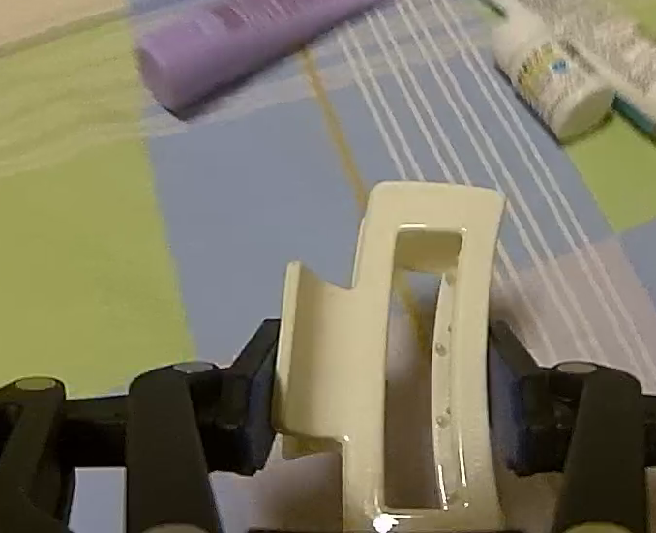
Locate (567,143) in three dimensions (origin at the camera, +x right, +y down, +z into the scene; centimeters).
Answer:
(9.0, -4.5, 25.9)

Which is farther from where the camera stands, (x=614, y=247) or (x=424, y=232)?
(x=614, y=247)

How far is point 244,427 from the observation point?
10.3 cm

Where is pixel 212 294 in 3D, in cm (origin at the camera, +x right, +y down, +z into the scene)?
(-3.9, 1.0, 24.4)

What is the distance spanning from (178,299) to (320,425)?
12.5 centimetres

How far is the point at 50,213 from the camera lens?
26.3 cm

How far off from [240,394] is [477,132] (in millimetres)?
185

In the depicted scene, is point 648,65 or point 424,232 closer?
point 424,232

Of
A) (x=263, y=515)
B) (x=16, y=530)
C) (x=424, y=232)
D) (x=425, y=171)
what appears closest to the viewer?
(x=16, y=530)

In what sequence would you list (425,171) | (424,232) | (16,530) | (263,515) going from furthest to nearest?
(425,171)
(263,515)
(424,232)
(16,530)

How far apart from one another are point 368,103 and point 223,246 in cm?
7.9

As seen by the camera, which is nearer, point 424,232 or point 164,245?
point 424,232

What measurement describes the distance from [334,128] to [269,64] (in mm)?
43

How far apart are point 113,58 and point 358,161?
0.120m

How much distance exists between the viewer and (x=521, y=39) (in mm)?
252

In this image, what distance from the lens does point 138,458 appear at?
0.081 m

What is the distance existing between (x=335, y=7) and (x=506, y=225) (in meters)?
0.117

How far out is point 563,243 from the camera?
0.242 metres

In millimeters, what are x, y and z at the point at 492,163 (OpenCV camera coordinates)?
(60, -37, 257)

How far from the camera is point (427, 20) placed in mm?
291

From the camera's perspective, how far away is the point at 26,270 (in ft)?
0.829

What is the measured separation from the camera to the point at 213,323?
240 millimetres

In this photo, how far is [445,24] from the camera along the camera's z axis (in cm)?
28.8
